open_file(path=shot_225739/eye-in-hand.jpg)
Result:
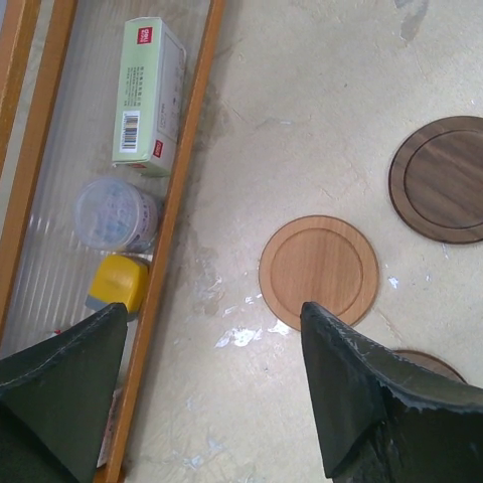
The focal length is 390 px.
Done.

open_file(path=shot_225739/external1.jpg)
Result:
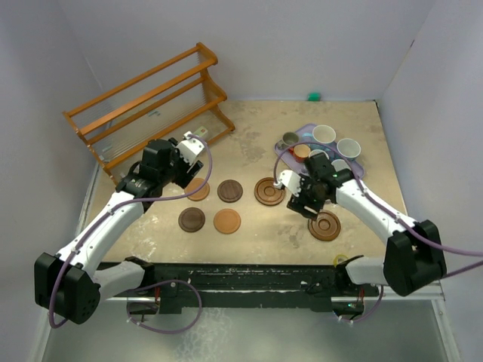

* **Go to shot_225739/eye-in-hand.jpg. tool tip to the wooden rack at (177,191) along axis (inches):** 6.5
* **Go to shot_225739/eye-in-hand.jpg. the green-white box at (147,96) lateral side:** left
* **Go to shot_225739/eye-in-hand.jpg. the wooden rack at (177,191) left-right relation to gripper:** left
